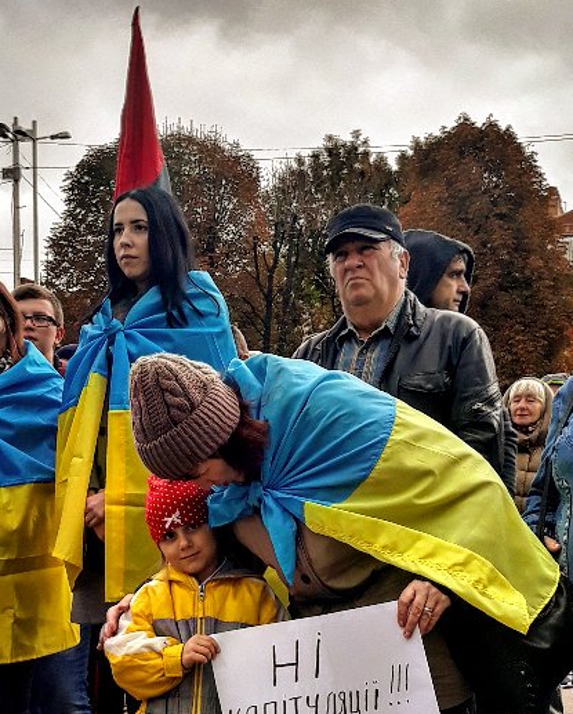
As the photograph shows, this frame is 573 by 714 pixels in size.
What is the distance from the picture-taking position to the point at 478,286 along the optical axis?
122 feet

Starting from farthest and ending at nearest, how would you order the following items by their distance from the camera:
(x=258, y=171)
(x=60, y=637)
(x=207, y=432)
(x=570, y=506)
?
(x=258, y=171) > (x=60, y=637) > (x=570, y=506) > (x=207, y=432)

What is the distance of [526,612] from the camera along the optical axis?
10.6ft

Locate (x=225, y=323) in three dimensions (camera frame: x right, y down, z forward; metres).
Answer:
(-0.22, -0.12, 4.67)

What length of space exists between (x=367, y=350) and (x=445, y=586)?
144cm

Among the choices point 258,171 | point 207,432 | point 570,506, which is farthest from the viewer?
point 258,171

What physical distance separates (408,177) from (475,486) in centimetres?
3771

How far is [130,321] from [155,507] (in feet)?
3.83

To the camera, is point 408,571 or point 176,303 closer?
point 408,571

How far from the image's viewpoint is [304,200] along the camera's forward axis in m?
32.5

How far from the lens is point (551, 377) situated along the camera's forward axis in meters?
11.4

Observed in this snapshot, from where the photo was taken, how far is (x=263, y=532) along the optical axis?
134 inches

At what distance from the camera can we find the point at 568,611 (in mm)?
3435

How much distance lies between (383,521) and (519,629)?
42 centimetres

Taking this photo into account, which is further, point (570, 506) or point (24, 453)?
point (24, 453)

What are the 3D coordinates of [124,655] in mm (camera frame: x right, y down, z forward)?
(-429, 792, 3416)

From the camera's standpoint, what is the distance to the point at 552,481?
13.6 ft

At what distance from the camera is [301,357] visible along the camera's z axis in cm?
487

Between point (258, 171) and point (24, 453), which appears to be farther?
point (258, 171)

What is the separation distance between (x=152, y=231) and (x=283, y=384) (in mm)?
1412

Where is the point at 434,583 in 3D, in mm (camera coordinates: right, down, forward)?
(356, 549, 3175)

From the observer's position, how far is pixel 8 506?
4491 mm

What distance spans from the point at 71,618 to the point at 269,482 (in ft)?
5.46
